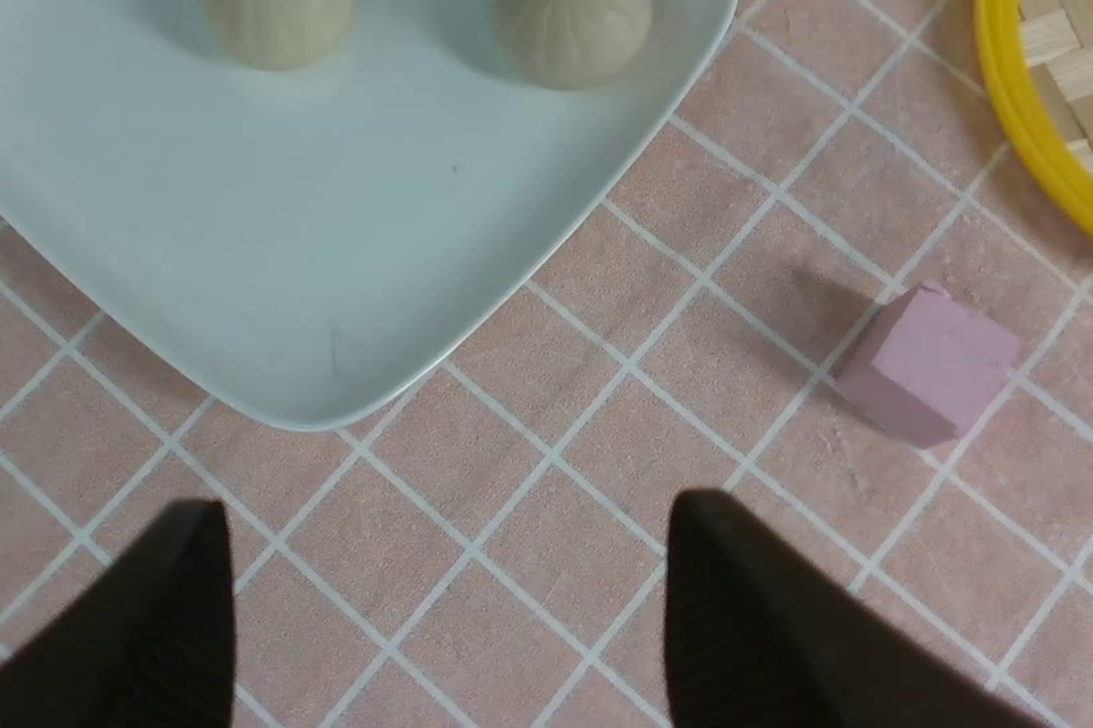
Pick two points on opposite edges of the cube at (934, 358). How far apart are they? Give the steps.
Real size: about 4.7 cm
Opposite edges: (885, 431), (968, 310)
Size in pixels = sqrt((968 - 885)^2 + (431 - 310)^2) = 147 px
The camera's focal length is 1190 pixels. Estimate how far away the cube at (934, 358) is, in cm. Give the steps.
Distance from the camera = focal length * real size / size in pixels = 1190 * 4.7 / 147 = 38.0 cm
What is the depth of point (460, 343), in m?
0.400
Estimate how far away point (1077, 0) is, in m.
0.423
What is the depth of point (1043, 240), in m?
0.406
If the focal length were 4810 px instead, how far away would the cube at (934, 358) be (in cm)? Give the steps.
Distance from the camera = focal length * real size / size in pixels = 4810 * 4.7 / 147 = 153.8 cm
